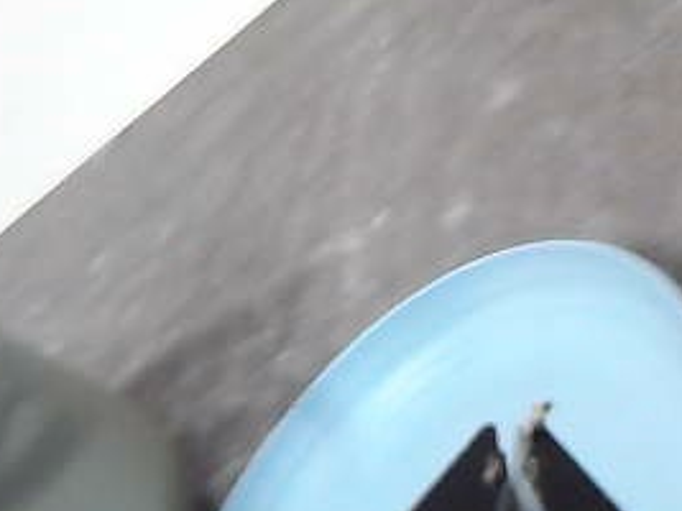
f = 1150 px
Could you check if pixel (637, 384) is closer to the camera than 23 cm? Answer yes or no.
No
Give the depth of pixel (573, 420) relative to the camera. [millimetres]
313 mm
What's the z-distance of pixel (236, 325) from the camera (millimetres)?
535 mm
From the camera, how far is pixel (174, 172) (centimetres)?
75.3 cm
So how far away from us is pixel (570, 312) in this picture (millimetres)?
331 mm
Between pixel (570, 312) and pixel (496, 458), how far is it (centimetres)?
21.9 cm
